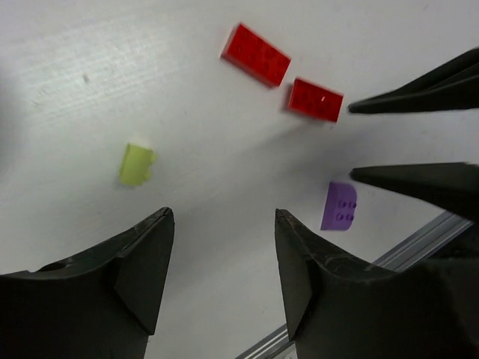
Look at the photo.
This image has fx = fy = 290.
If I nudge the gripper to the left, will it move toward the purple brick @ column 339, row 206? No.
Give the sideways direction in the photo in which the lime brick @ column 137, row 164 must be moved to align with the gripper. right
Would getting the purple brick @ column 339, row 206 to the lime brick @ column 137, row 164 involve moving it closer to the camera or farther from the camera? closer
